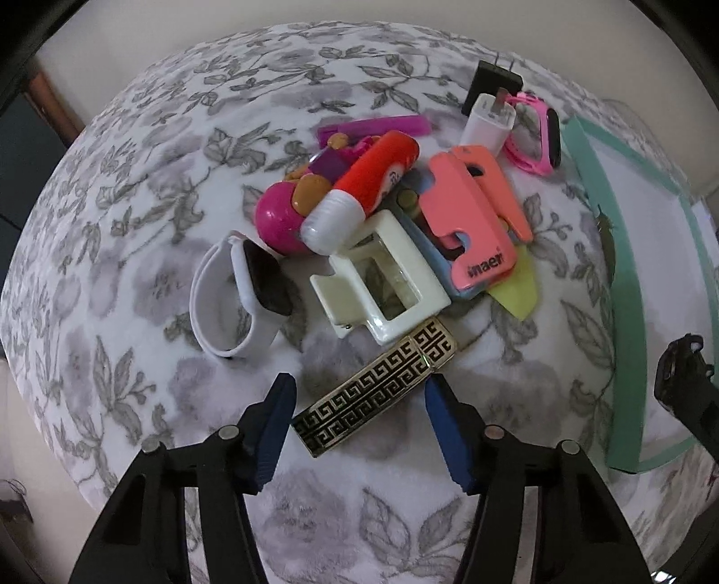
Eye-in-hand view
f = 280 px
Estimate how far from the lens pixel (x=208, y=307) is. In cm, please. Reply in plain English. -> Roughly 13.2 centimeters from the viewpoint.
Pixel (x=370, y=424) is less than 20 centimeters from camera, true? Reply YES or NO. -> YES
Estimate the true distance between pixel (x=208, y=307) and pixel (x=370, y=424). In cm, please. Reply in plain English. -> I get 10.2 centimeters.
